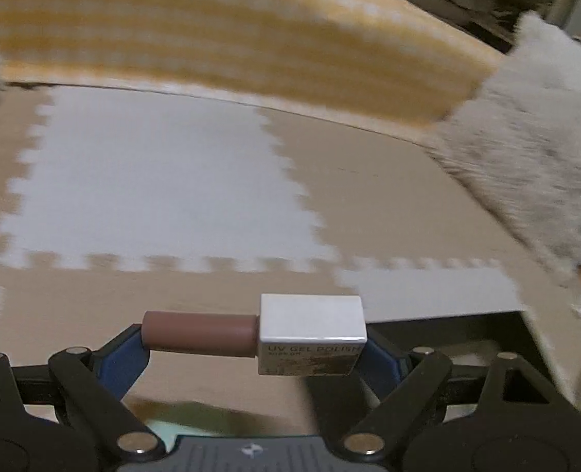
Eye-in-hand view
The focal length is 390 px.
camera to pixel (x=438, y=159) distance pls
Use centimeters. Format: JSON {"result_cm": 63.3}
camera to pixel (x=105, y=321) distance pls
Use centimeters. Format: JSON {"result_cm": 22.6}
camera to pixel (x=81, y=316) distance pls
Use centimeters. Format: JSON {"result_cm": 22.1}
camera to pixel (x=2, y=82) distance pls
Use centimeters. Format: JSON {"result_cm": 36.3}
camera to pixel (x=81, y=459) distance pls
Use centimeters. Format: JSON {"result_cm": 4.9}
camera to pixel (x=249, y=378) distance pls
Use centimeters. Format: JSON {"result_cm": 24.0}
